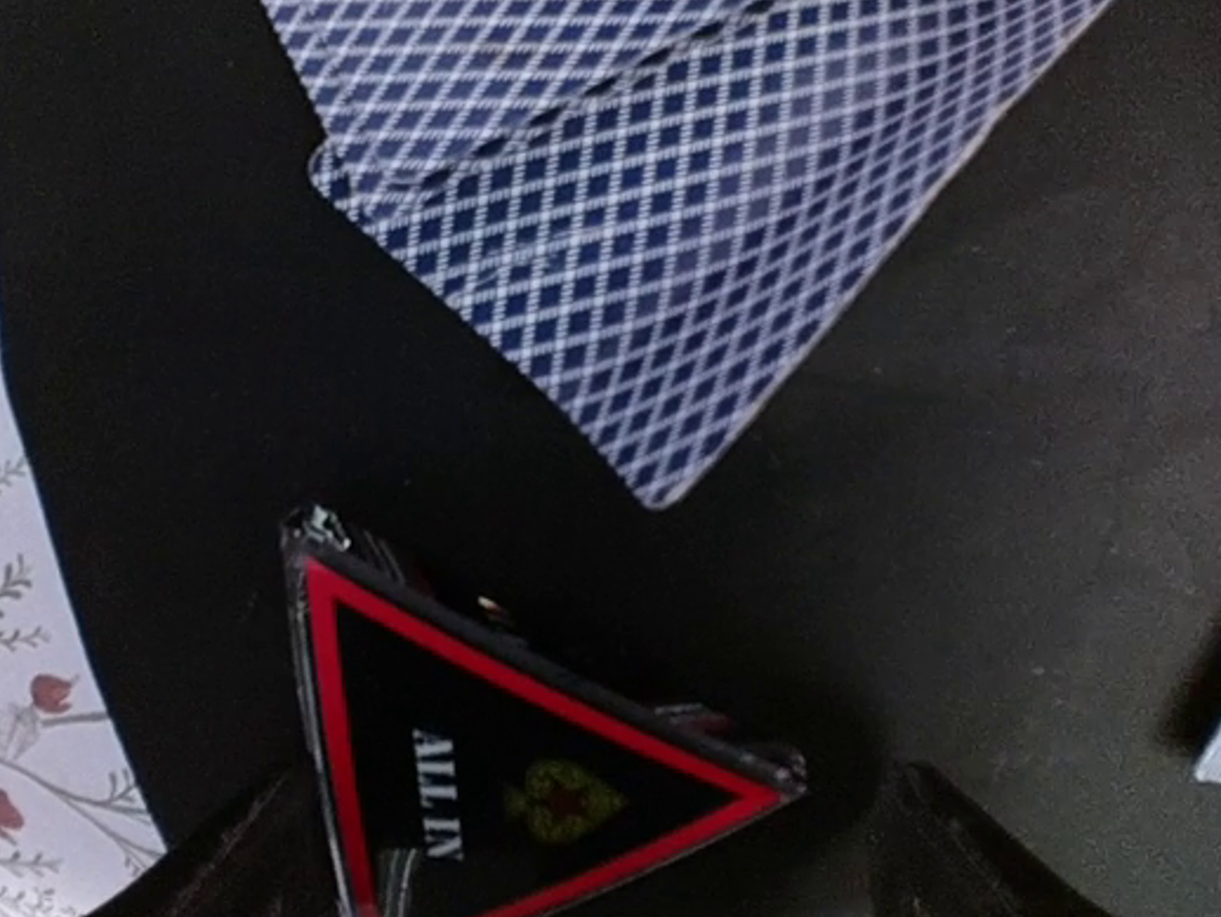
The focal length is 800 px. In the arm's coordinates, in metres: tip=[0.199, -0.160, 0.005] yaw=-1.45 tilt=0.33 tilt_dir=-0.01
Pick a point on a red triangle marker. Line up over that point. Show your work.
Red triangle marker: pixel (522, 783)
Where the gripper would land: (598, 811)
Offset right in the image ≈ -0.009 m
Offset up in the image ≈ 0.011 m
Image right, in the arm's axes = (cos(yaw), sin(yaw)) = (cos(-1.45), sin(-1.45)) = (0.121, -0.993)
Image up, in the arm's axes = (-sin(yaw), cos(yaw)) = (0.993, 0.121)
Move = offset right × image right + offset up × image up = -0.009 × (0.121, -0.993) + 0.011 × (0.993, 0.121) = (0.010, 0.010) m
Target = tip + move = (0.199, -0.160) + (0.010, 0.010) = (0.209, -0.150) m
Length of the move = √(0.010² + 0.010²) = 0.014 m
Lined up already (within 0.02 m)? 0.014 < 0.02, so yes
